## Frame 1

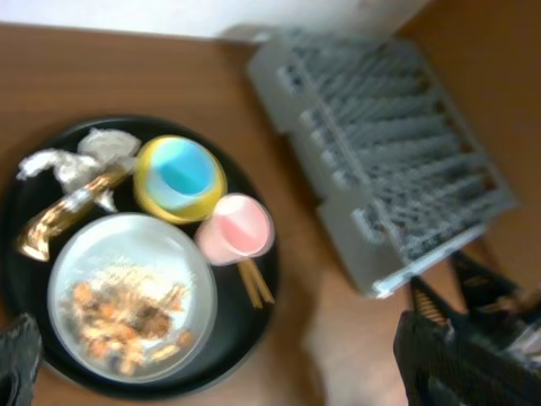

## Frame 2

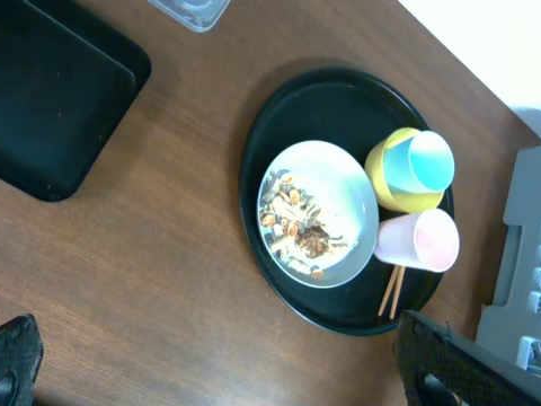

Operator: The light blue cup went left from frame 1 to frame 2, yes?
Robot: no
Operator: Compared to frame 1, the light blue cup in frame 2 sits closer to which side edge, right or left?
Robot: right
